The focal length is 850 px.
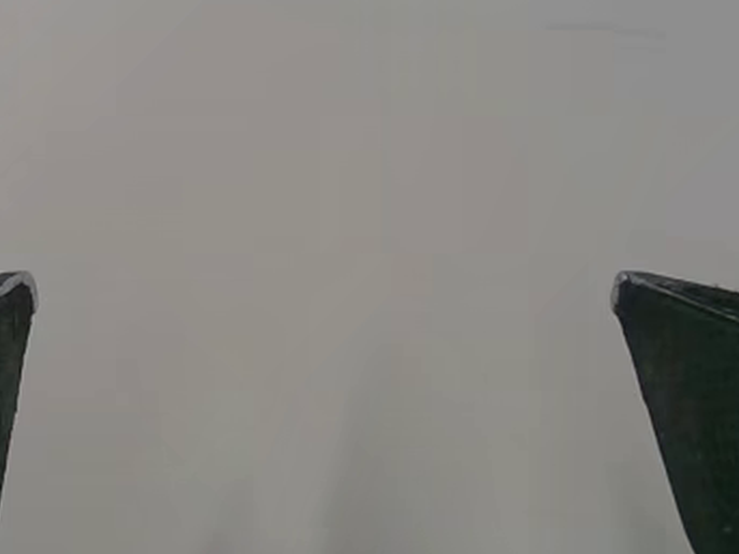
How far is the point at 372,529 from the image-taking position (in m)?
0.159

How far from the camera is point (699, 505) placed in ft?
0.298

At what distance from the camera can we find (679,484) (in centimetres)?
9.4

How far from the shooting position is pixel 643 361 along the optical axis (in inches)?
3.93

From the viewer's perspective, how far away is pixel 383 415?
17.5 centimetres

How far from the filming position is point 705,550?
0.296 feet
